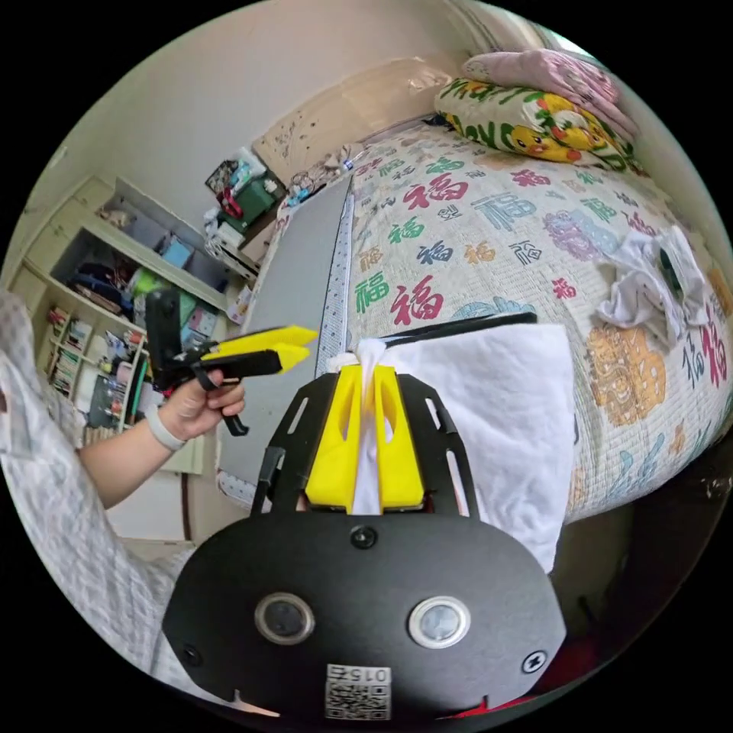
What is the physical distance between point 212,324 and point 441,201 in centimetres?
267.3

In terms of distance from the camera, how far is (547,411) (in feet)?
0.48

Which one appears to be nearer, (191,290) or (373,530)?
(373,530)

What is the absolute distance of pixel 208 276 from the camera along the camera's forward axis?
2.27 m

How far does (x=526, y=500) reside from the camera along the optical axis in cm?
15.6

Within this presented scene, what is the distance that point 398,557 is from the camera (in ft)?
0.13

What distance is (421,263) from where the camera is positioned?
46.4 cm

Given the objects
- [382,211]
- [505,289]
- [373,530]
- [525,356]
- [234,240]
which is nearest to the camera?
[373,530]

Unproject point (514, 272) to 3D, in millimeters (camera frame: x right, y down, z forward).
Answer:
(289, -198, 339)

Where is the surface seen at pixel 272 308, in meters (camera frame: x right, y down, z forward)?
(-0.372, -0.244, 0.758)

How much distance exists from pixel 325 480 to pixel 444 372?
16.0 cm

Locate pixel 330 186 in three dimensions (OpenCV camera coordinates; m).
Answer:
(-0.237, -1.167, 1.040)

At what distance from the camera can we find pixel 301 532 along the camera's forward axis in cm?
4.5

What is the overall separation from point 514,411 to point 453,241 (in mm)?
451

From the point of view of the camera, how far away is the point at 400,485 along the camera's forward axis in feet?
0.20

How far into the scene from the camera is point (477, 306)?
0.36m

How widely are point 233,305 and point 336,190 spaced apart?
1.70 meters

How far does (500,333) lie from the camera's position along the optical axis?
0.17m

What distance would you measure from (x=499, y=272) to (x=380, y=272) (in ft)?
0.97

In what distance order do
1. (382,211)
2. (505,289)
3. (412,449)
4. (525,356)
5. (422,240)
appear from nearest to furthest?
(412,449) → (525,356) → (505,289) → (422,240) → (382,211)

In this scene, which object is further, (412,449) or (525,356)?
(525,356)

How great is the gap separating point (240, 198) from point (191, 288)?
3.765 ft

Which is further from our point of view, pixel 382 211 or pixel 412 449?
pixel 382 211
